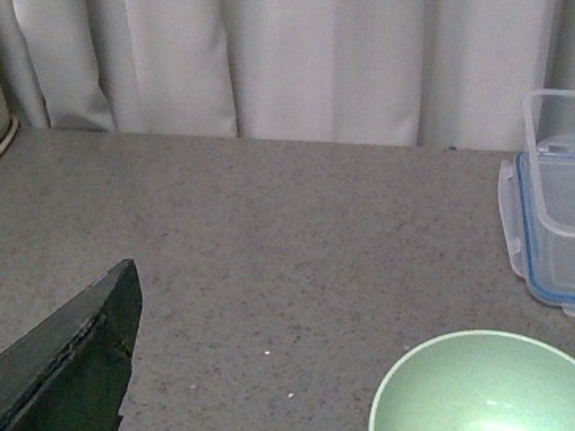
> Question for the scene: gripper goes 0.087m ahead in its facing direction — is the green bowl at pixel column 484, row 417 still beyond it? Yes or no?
Yes.
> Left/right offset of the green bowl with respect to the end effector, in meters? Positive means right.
0.078
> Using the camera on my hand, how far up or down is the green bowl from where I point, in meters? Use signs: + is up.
-0.253
